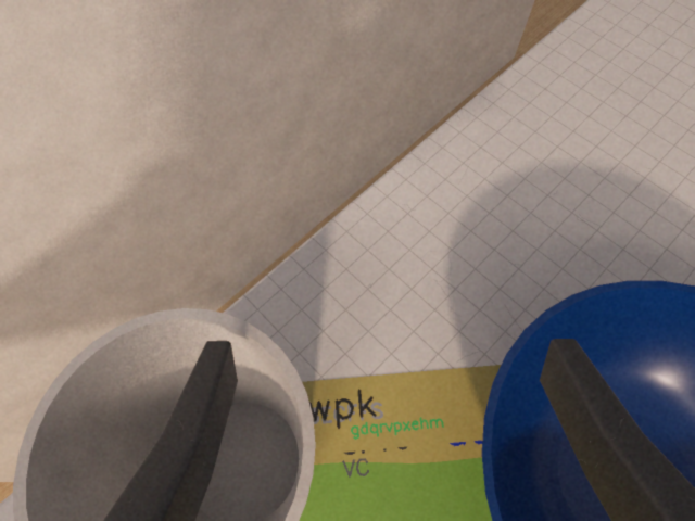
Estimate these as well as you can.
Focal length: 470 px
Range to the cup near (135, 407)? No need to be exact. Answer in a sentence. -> Along the camera's viewing axis, the cup near (135, 407) is 156 mm out.
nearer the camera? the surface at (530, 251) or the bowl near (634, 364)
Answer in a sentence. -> Between the surface at (530, 251) and the bowl near (634, 364), the one closer to the camera is the bowl near (634, 364).
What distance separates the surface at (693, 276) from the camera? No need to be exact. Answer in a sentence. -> From the lens, the surface at (693, 276) is about 226 mm away.
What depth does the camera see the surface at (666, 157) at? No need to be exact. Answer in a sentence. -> Looking through the camera, the surface at (666, 157) is about 255 mm away.
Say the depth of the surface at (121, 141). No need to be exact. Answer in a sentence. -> Seen from the camera, the surface at (121, 141) lies at a depth of 494 mm.
